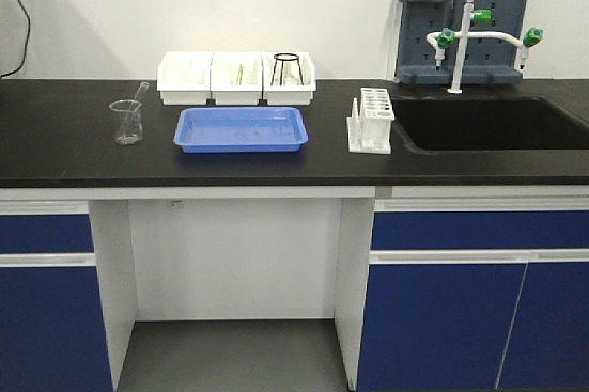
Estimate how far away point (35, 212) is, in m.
1.261
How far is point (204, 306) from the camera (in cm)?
180.4
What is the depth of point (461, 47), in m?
1.684
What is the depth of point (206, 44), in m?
1.787
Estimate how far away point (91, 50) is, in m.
1.817
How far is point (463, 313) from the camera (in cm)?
138.9
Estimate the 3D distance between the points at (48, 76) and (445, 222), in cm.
140.6
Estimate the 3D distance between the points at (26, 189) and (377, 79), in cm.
118.7
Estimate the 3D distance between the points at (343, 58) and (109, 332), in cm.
115.0
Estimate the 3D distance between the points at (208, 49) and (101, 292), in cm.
86.8
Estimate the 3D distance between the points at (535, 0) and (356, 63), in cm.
60.6
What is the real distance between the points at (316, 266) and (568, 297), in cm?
71.4
